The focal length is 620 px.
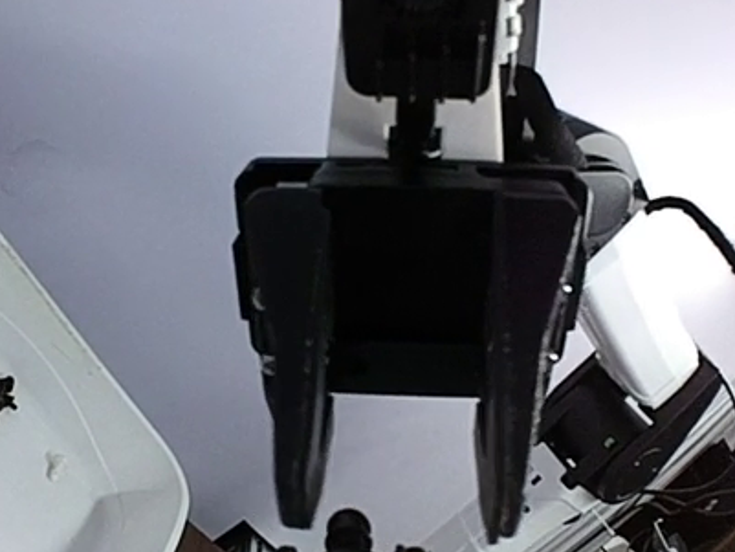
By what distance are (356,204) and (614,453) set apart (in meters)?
0.340

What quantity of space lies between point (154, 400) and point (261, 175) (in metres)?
0.524

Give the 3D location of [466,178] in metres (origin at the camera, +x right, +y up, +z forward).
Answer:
(0.027, 0.027, 0.167)

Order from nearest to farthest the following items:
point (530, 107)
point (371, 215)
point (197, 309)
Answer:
point (371, 215) → point (530, 107) → point (197, 309)

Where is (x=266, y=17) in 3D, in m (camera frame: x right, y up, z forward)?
(-0.099, 0.256, 0.570)

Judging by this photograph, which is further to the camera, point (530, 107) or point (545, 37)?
point (545, 37)

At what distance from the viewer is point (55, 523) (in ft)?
1.376

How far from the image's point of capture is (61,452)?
484 mm

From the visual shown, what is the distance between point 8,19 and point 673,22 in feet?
2.400

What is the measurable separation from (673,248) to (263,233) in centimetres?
62.8

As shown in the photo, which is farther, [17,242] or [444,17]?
[17,242]

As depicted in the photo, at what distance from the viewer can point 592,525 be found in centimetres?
70.5

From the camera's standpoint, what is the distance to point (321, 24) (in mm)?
578

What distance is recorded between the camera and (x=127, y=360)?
0.619m

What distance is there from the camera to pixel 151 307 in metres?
0.612

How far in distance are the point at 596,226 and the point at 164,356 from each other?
1.621 ft

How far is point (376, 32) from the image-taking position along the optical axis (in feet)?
0.437

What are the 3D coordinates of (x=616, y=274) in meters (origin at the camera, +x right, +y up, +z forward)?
(0.131, 0.000, 0.308)

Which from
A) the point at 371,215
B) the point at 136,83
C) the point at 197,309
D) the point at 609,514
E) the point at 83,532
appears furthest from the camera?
the point at 609,514

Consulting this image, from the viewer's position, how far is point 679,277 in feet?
2.157

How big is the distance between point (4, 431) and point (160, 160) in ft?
0.985

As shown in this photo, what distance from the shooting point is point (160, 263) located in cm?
60.4

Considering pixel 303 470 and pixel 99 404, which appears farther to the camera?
pixel 99 404
